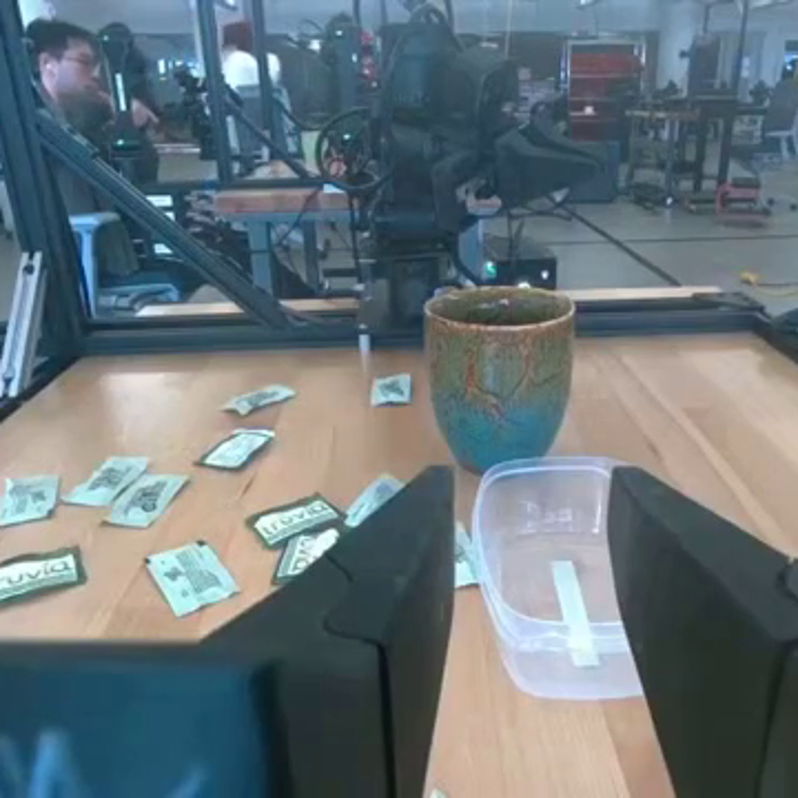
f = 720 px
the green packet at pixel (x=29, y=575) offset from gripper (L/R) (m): left: 0.251
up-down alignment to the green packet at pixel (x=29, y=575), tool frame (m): down: 0.172
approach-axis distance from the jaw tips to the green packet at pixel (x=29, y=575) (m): 0.235
